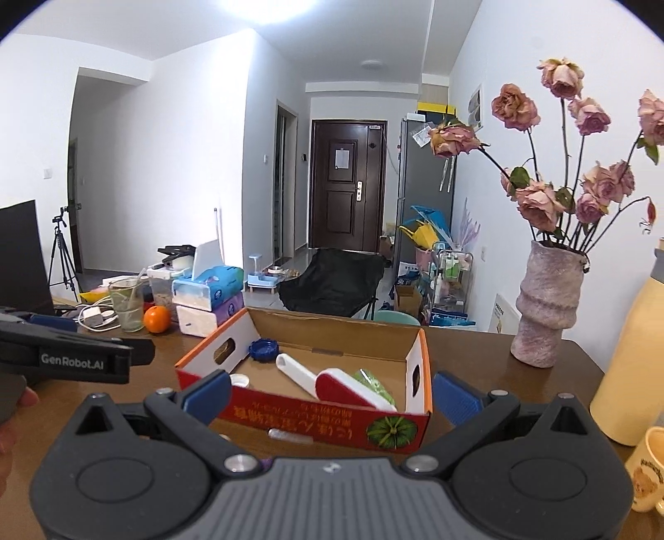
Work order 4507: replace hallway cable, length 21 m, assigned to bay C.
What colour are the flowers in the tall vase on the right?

The flowers are a dusty pink.

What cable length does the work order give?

21 m

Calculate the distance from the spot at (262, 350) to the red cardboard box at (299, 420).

20.7 centimeters

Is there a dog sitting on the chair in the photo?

No, there is no dog on the chair.

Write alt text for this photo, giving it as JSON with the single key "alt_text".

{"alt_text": "A robot gripper faces an open box on a brown table, with a vase of flowers to the right and a room with a closed door behind."}

